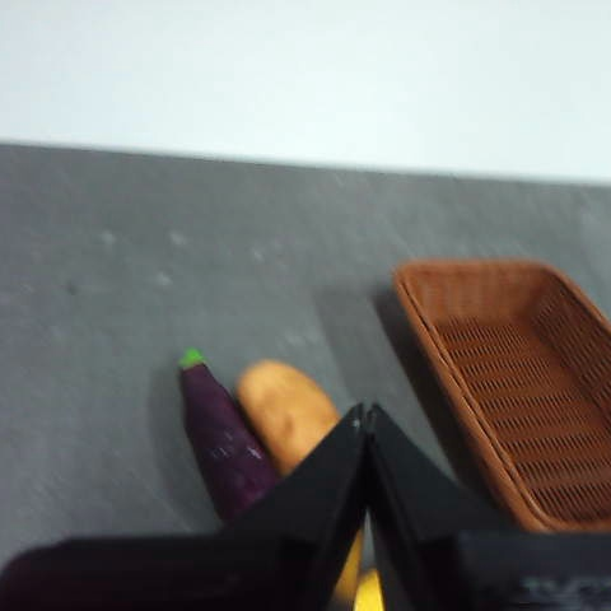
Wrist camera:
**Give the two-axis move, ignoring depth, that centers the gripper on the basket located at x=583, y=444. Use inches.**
right by 7.2 in; down by 8.2 in

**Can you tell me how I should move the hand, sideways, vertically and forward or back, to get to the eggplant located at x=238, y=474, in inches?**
left by 3.1 in; down by 6.0 in; forward by 7.3 in

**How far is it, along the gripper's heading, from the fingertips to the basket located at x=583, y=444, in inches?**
about 11.9 in

